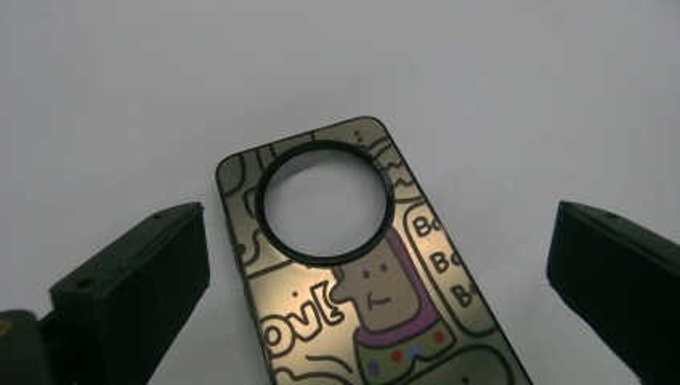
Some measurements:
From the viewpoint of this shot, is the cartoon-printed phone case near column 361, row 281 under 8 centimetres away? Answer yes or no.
no

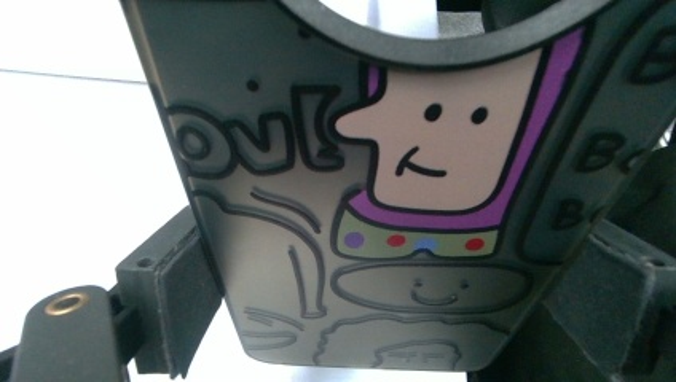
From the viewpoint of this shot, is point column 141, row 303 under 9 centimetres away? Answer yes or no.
yes

